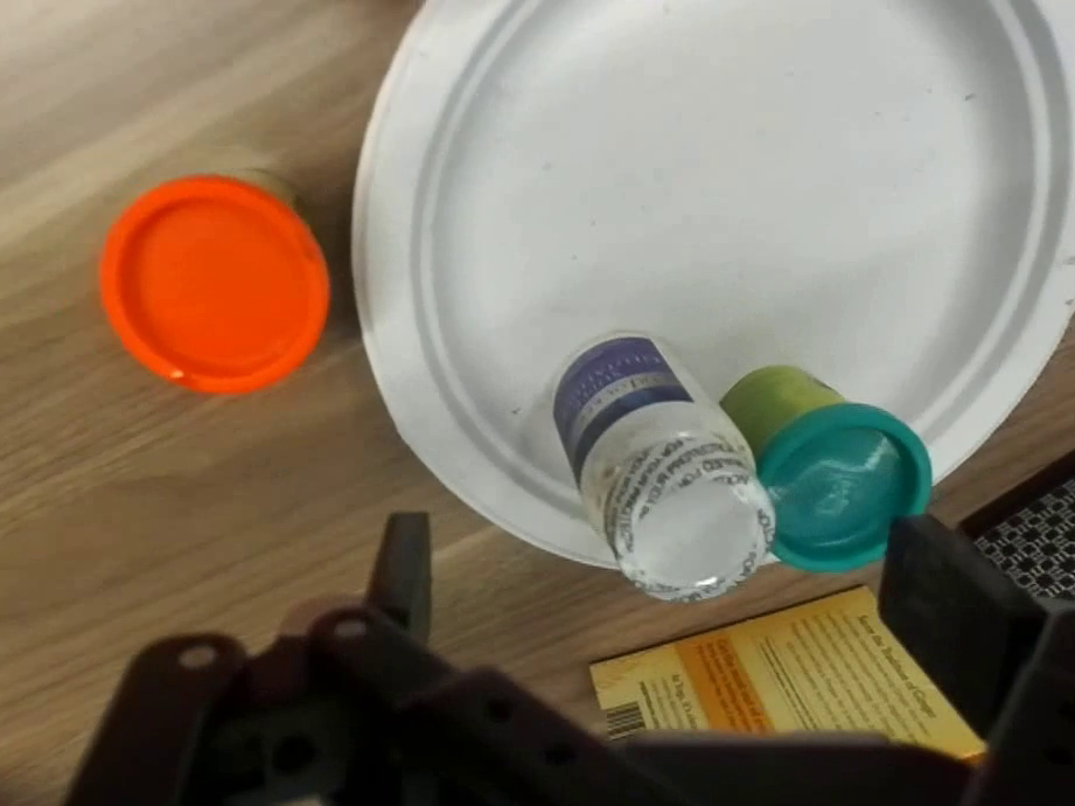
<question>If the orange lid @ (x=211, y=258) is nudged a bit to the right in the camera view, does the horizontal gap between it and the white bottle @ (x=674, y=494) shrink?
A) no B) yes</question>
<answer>B</answer>
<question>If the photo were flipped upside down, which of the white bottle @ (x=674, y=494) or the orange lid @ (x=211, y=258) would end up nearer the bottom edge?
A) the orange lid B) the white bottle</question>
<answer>A</answer>
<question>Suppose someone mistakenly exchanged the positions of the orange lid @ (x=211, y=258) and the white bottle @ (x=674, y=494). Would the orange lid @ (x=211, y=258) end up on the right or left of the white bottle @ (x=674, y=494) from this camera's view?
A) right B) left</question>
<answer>A</answer>
